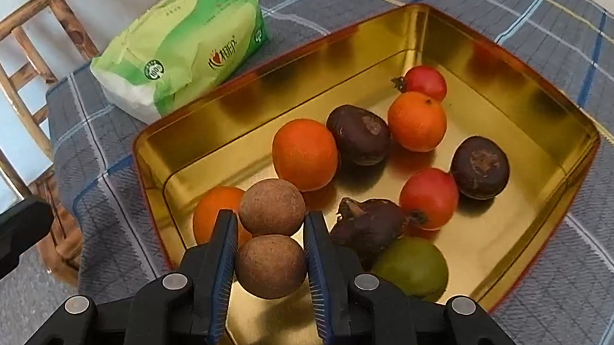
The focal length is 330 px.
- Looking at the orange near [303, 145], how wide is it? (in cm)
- 3.5 centimeters
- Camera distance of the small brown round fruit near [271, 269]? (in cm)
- I'd estimate 10.2 centimeters.
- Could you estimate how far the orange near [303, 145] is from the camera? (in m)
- Close to 0.170 meters.
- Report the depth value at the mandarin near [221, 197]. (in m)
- The mandarin near [221, 197] sits about 0.162 meters away.
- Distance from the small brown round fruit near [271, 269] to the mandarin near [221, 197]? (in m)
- Looks like 0.067 meters.
